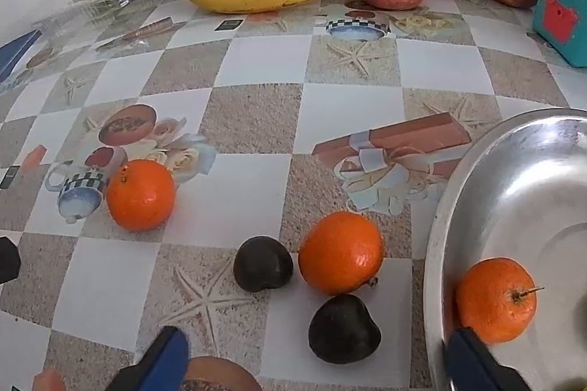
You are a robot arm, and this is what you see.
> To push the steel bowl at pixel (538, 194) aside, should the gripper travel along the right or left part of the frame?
Right.
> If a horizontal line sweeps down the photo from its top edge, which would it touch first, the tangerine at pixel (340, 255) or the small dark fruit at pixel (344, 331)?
The tangerine.
